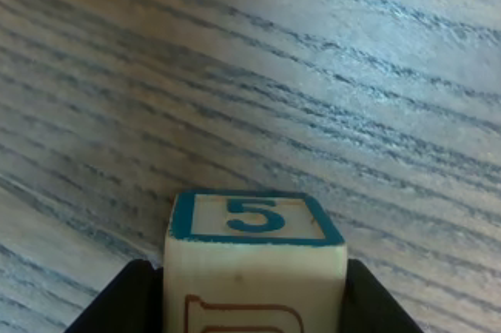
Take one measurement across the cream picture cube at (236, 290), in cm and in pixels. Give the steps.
True size ≈ 2.9 cm
Opposite edges: (163, 289), (340, 292)
Size in the image = √((340 − 163)² + (292 − 289)²) = 177 px
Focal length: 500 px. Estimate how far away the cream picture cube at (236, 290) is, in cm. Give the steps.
Distance from the camera = focal length × true size / size in the image = 500 × 2.9 / 177 = 8.2 cm
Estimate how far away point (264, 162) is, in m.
0.109
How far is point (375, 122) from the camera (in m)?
0.109
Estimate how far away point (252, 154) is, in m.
0.108
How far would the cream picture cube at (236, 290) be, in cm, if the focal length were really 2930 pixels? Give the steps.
Distance from the camera = focal length × true size / size in the image = 2930 × 2.9 / 177 = 48.0 cm
